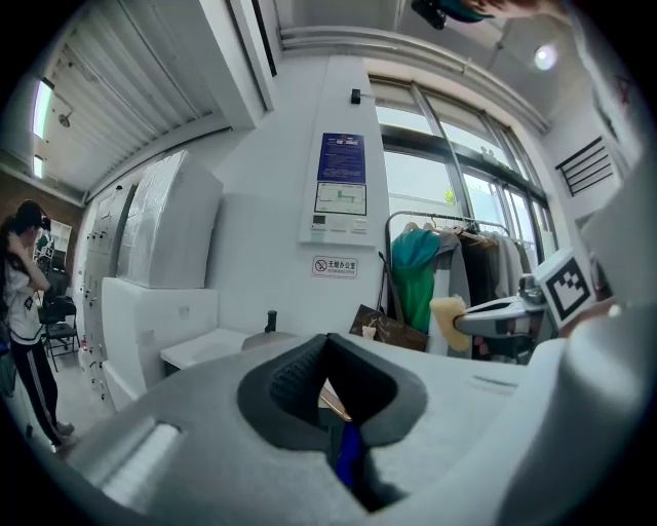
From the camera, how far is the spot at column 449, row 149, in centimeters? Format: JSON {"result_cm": 124.5}
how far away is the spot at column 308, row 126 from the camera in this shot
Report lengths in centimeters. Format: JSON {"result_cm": 101.6}
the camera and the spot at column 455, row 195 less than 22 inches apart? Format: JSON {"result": false}
